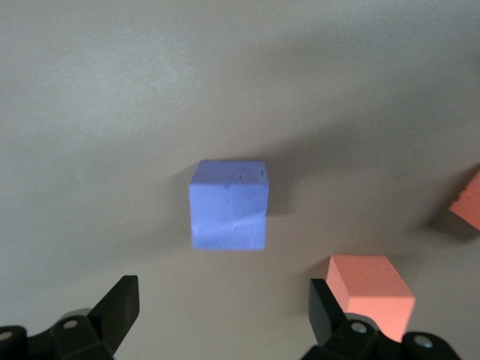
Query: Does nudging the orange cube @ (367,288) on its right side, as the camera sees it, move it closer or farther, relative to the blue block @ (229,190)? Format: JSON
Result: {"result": "closer"}
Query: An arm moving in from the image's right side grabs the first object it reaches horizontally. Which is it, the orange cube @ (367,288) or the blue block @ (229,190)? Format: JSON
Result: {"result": "the orange cube"}
